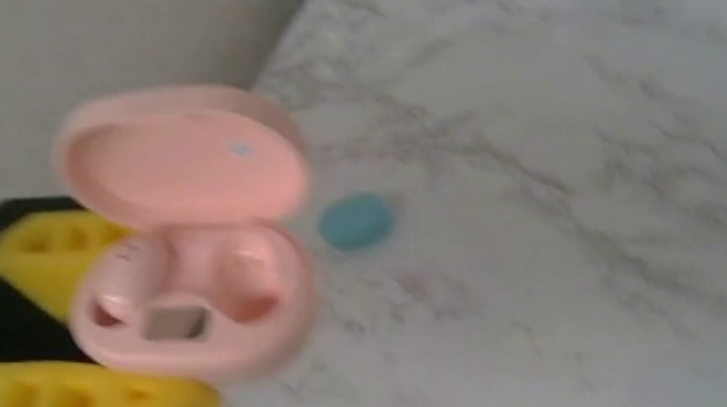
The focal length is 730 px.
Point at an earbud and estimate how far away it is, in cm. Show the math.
Position in the image: (127, 279)
Edge pixels: (99, 306), (163, 242)
Span in pixels = √((163 - 99)² + (306 - 242)²) = 91 px
Actual span ≈ 2.1 cm
Distance = focal length × actual span / span in pixels = 730 × 2.1 / 91 = 16.8 cm
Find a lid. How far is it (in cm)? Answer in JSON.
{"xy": [164, 157], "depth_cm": 16.7}
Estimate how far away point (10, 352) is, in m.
0.223
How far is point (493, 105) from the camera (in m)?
0.603
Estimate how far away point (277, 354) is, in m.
0.157
